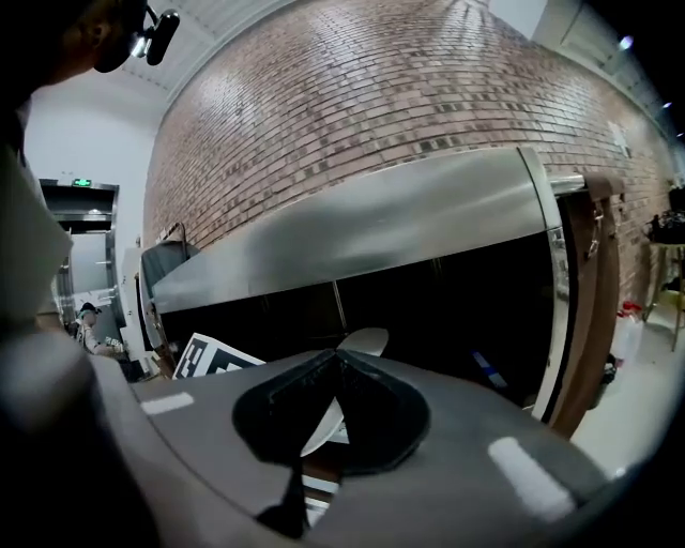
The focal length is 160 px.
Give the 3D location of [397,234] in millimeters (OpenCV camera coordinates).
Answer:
(44, -28, 114)

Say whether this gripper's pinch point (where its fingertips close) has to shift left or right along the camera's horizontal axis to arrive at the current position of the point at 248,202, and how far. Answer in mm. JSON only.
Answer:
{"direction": "left", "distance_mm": 490}

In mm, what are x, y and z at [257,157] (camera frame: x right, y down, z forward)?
(-459, -655, 753)

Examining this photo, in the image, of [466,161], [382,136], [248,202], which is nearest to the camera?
[466,161]

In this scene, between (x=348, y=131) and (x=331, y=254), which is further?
(x=348, y=131)

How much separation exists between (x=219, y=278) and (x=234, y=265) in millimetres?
36

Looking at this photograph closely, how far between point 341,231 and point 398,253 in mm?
47

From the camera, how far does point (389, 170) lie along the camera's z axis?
11.2 cm

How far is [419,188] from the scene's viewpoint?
0.106 metres

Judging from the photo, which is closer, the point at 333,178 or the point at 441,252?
the point at 441,252

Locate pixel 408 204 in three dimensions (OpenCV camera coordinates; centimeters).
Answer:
(5.3, -5.0, 11.0)

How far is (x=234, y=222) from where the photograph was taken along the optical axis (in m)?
0.843

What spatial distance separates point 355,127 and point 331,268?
78.8 cm

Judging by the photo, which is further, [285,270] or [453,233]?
[285,270]

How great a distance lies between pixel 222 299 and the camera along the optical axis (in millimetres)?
178

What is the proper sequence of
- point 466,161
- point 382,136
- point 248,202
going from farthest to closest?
point 248,202 → point 382,136 → point 466,161

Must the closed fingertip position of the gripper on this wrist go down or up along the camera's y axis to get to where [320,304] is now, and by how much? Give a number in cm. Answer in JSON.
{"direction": "down", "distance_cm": 7.4}

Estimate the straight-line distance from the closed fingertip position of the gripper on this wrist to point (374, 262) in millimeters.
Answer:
71

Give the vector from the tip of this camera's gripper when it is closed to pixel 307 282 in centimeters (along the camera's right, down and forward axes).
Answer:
(-1.9, -4.4, 3.3)

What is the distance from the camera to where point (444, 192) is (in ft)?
0.328

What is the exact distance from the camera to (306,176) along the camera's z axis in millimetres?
674

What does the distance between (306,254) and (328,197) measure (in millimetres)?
51

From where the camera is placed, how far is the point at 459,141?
456 millimetres

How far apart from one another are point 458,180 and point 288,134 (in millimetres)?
949

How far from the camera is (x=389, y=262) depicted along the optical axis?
0.386 ft

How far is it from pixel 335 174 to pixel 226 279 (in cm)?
64.1

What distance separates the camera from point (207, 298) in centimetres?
18.9
